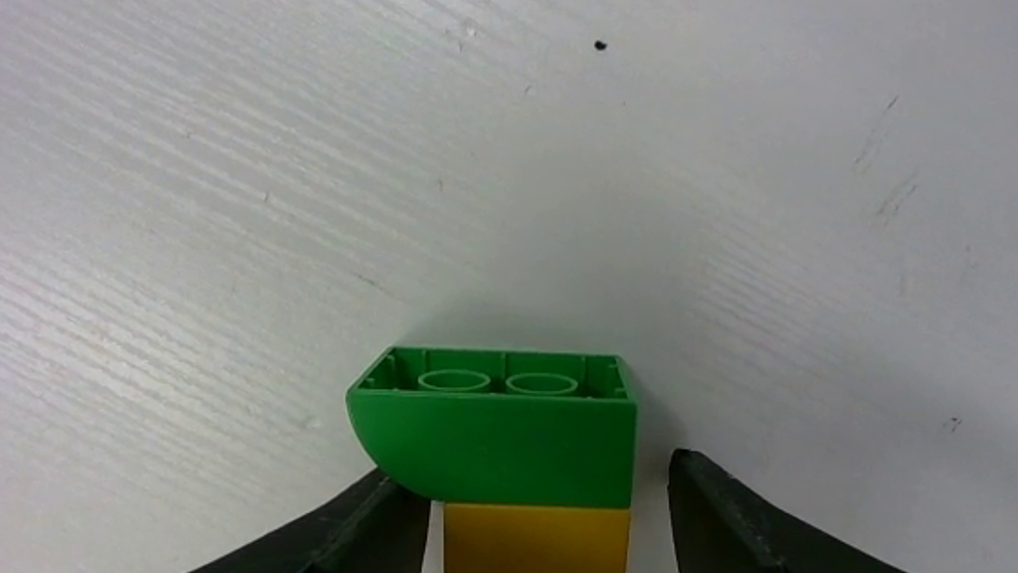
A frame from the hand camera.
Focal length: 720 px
Q1. Need to know how long the green lego is before moving on. (Unit: centimeters) Leave out the unit.
A1. 4.6

Q2. Between the yellow brick at [558, 557] and the green lego at [473, 426], what's the distance? (Unit: centimeters) Leave out the unit.
A2. 2.8

Q3. Depth of the yellow brick from the viewer? (Unit: centimeters) Leave out the unit.
A3. 12.2

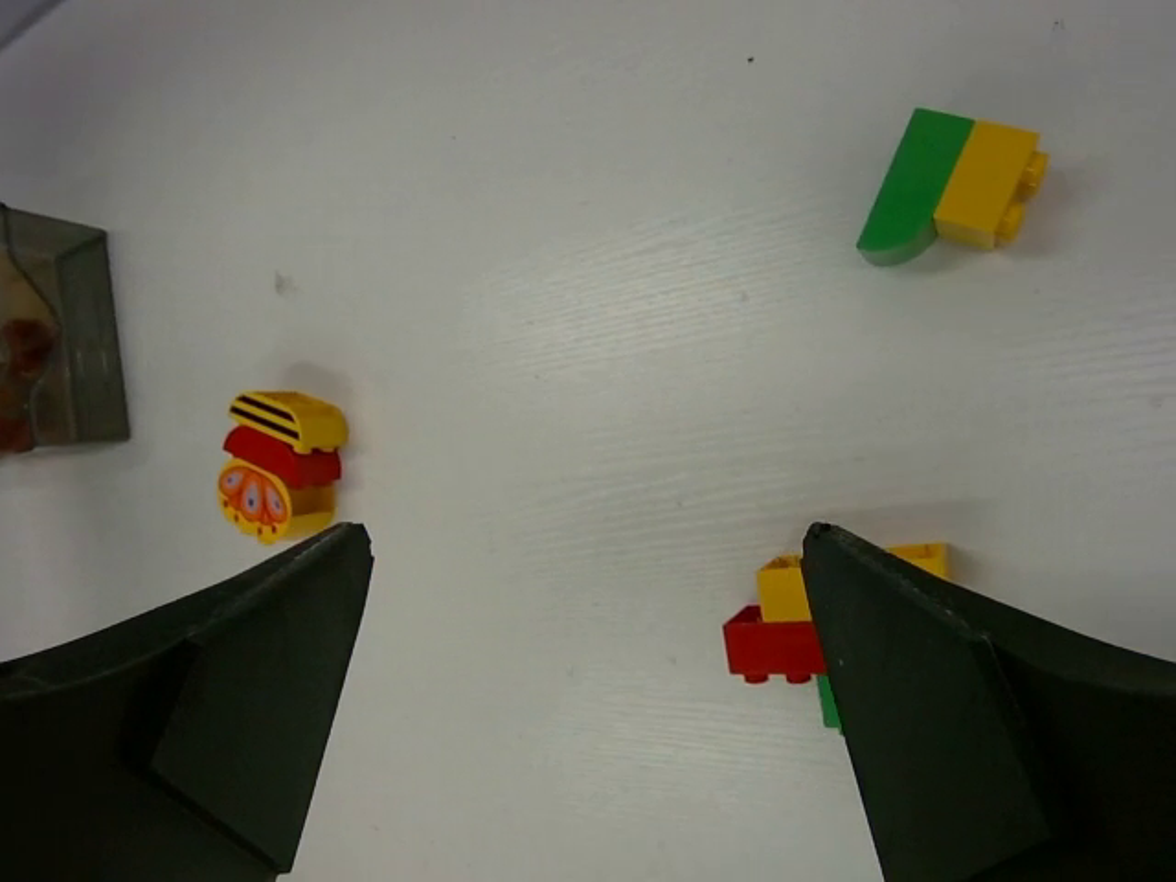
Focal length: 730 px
Q4. Between the green lego at [901, 225] and the yellow brick at [781, 587], what's the distance? (Unit: centimeters) Leave out the unit.
A4. 12.9

Q5. Depth of the green lego at [901, 225] from the viewer? (Unit: centimeters) Leave out the unit.
A5. 23.5

